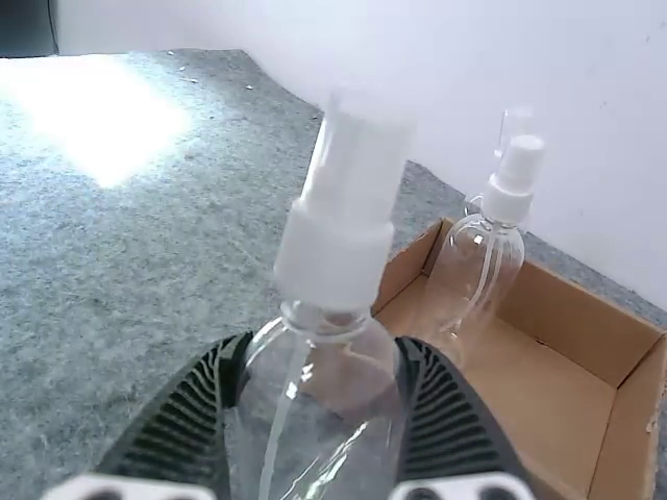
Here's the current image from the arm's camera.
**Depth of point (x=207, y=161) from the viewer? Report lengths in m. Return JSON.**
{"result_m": 0.439}

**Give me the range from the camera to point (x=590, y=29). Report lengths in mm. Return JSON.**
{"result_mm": 386}

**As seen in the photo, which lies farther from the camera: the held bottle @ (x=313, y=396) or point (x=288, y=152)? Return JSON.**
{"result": "point (x=288, y=152)"}

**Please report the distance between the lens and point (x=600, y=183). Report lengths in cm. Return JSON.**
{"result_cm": 41.8}

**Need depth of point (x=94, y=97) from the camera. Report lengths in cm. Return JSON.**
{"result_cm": 49.6}

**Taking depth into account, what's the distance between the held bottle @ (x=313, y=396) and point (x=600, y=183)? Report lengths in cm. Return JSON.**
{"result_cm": 40.7}

